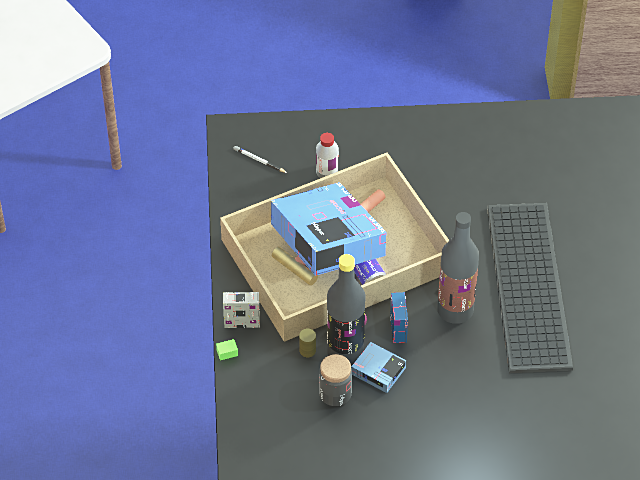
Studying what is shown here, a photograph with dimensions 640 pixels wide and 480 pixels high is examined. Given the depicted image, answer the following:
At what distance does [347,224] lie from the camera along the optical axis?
413.8cm

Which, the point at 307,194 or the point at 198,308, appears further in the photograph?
the point at 198,308

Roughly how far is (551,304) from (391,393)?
1.302ft

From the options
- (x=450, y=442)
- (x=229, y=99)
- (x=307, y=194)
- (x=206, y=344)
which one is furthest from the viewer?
(x=229, y=99)

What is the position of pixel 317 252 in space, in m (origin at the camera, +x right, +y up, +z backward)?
(-0.005, -0.025, -4.058)

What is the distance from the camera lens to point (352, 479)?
391.1 centimetres

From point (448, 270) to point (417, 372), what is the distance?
22.3 centimetres

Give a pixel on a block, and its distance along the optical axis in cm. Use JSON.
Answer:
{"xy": [227, 349], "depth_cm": 407.7}

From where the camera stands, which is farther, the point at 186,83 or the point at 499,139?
the point at 186,83

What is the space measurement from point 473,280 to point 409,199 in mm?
322

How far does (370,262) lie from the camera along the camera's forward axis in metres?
4.17

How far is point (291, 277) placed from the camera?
4.21m

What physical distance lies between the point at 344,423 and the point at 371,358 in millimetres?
151

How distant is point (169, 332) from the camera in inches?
207.78

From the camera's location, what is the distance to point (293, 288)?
419.7cm

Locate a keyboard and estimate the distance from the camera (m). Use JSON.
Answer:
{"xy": [529, 288], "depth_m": 4.183}

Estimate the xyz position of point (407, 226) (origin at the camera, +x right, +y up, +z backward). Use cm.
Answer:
(18.8, 2.9, -430.0)

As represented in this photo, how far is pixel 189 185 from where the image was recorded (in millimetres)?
5591

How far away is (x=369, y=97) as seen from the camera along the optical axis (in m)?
5.80
